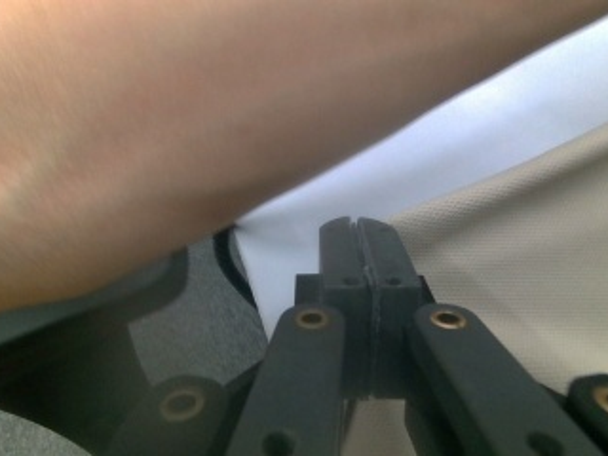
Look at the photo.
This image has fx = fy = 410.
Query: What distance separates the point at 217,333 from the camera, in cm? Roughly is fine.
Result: The camera is 112 centimetres from the point at 217,333.
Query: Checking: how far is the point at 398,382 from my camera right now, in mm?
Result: Around 83 millimetres.
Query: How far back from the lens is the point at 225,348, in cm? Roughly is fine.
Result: The camera is 109 centimetres from the point at 225,348.
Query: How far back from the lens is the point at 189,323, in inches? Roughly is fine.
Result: Depth: 45 inches.
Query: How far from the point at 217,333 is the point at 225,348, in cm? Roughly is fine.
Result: Approximately 5 centimetres.
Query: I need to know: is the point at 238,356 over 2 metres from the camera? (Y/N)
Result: N.
